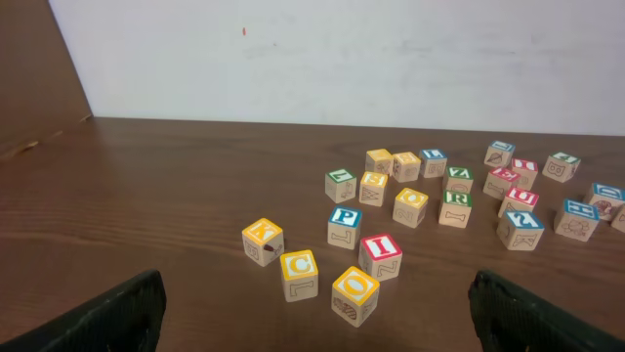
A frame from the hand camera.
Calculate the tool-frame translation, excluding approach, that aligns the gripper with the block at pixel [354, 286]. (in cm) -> 3cm right and 12cm down
